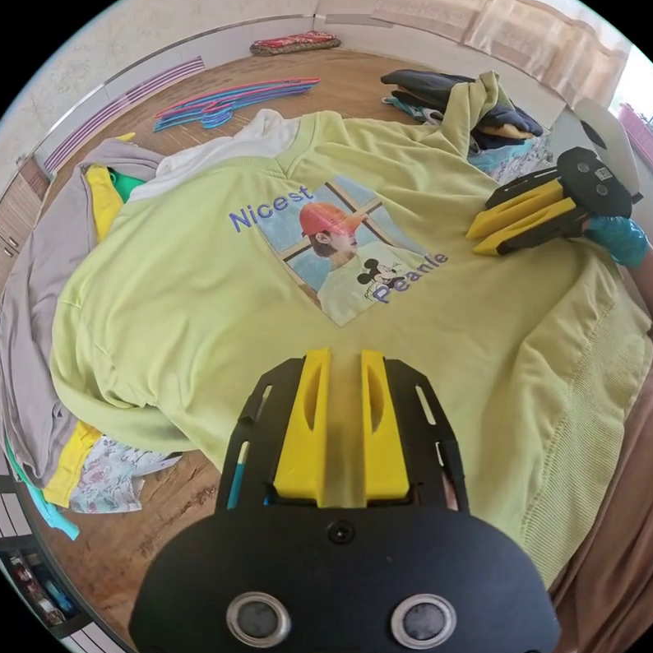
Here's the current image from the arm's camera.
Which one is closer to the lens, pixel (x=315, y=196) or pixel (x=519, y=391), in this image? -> Pixel (x=519, y=391).
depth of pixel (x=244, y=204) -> 20.9 cm.
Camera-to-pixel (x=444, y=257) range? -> 22.0 cm.
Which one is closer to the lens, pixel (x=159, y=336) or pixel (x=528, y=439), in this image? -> Pixel (x=528, y=439).
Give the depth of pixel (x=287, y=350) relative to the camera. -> 17.4 cm.
